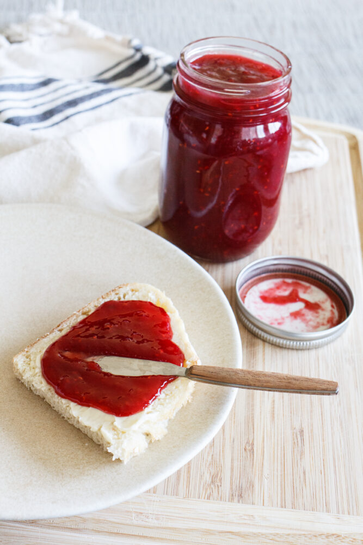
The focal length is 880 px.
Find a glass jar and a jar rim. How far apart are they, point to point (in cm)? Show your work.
Glass jar: at (226, 146), depth ≈ 53.1 cm
Jar rim: at (240, 44), depth ≈ 57.2 cm
Gap in the image plane ≈ 7.3 cm
Depth gap = 57.2 - 53.1 = 4.1 cm
Total distance = √(gap in the image plane² + depth gap²) = √(7.3² + 4.1²) = 8.4 cm
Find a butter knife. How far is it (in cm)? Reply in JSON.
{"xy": [219, 375], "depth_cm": 47.0}
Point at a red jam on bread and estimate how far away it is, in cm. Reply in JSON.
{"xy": [112, 340], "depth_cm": 48.6}
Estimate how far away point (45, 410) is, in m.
0.481
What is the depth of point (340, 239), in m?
0.641
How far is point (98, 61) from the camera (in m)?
0.759
